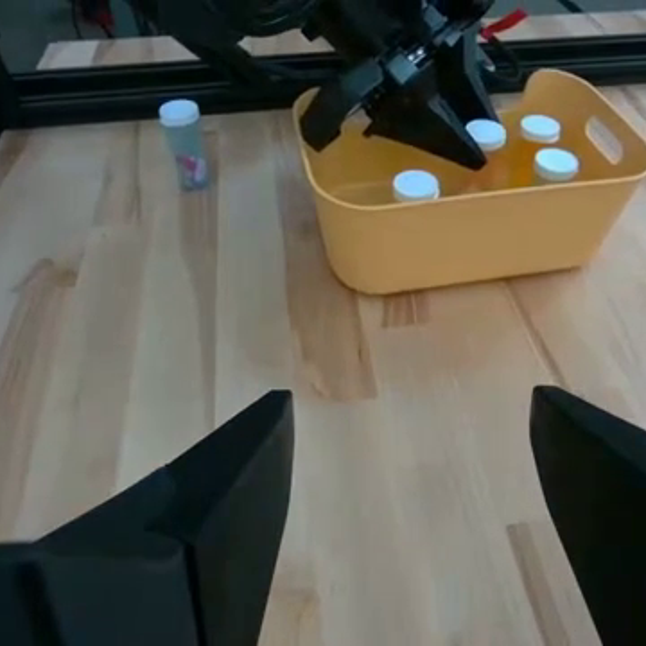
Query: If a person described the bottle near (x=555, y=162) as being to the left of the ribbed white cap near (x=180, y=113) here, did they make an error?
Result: yes
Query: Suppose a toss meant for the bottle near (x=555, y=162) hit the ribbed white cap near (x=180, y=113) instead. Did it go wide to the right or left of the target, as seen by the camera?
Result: left
